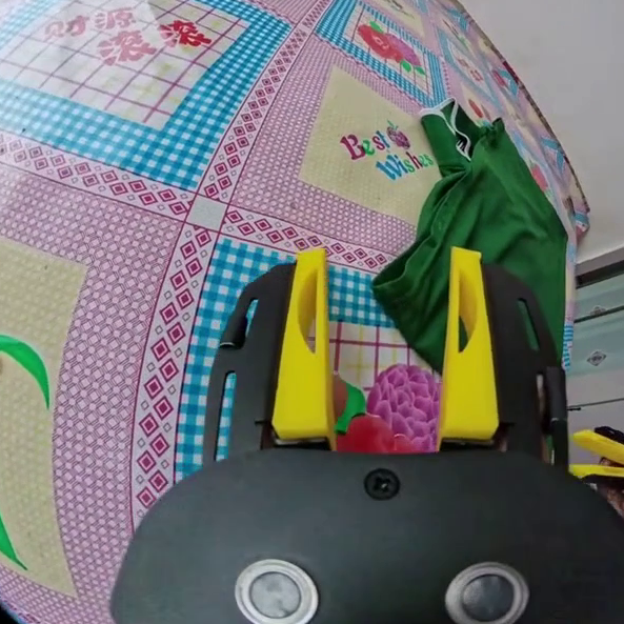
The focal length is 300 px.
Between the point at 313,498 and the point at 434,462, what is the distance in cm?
2.4

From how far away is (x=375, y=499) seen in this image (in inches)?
1.96

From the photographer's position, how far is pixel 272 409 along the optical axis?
0.077 meters

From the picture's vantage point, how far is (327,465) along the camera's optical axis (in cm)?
5.7

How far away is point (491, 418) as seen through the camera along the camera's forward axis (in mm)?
61

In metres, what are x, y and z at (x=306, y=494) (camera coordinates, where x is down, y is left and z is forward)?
(0.035, 0.003, 0.053)

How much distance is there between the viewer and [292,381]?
0.080 m

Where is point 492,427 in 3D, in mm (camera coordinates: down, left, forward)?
(29, -40, 59)

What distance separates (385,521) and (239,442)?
0.039 m

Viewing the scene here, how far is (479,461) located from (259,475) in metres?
0.043

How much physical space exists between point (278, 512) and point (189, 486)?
0.020 metres

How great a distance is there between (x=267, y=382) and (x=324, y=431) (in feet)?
0.067

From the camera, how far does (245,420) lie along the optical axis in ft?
0.246

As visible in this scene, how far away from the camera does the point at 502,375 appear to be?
0.067 m

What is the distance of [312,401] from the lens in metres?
0.075

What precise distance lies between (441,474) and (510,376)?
3.5cm

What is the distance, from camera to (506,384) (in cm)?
6.5

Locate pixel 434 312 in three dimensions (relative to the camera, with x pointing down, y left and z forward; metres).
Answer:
(0.002, -0.086, 0.200)
